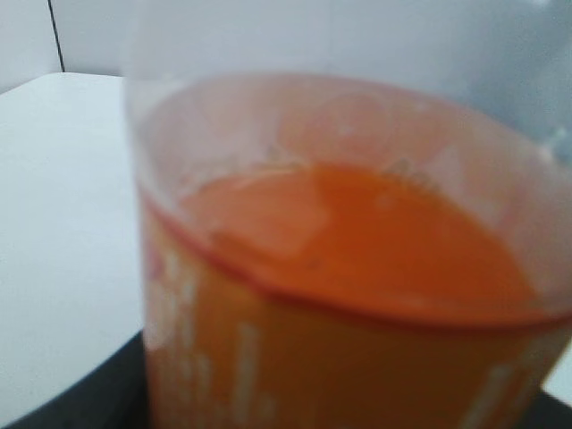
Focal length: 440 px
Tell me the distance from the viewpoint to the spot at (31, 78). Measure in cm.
The distance between the lens and the spot at (31, 78) is 61.9 centimeters.

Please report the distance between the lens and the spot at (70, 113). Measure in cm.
The spot at (70, 113) has a depth from the camera of 51.2 centimeters.

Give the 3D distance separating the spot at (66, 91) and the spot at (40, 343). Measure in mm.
The actual distance between the spot at (66, 91) and the spot at (40, 343) is close to 413 millimeters.

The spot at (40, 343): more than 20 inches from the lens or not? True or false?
false

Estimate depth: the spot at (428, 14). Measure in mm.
The spot at (428, 14) appears at a camera distance of 572 millimeters.

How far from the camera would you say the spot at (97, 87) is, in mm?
The distance from the camera to the spot at (97, 87) is 583 millimeters.

